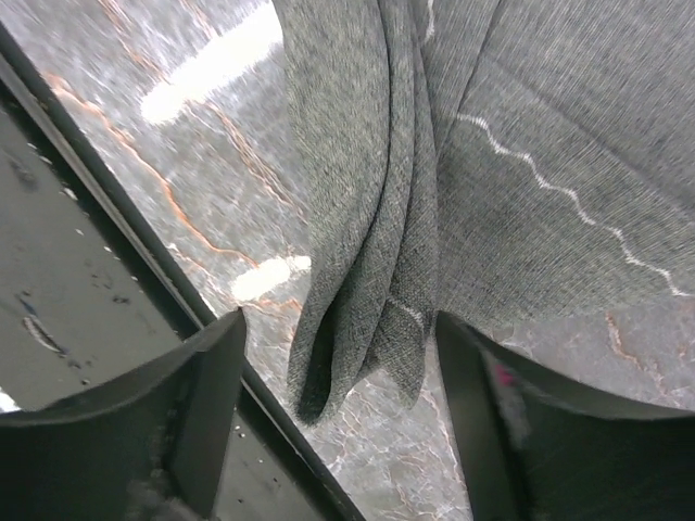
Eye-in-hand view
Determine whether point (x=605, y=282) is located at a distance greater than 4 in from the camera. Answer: yes
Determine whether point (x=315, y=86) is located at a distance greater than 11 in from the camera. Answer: no
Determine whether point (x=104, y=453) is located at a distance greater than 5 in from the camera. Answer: no
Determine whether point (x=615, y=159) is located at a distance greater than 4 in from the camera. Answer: yes
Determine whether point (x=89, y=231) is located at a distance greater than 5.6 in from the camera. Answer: yes
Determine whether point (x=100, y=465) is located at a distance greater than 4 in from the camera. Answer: no
